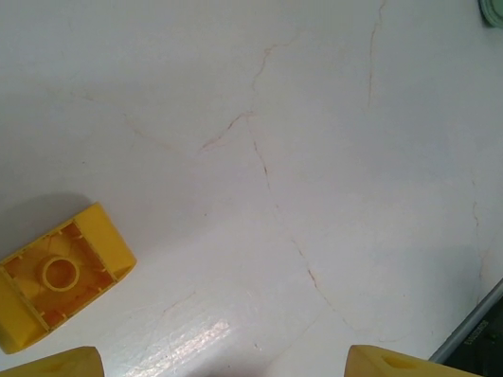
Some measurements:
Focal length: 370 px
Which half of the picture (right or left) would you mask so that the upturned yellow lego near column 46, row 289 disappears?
left
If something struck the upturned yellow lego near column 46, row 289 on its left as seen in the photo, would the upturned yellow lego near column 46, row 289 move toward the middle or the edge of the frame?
the middle
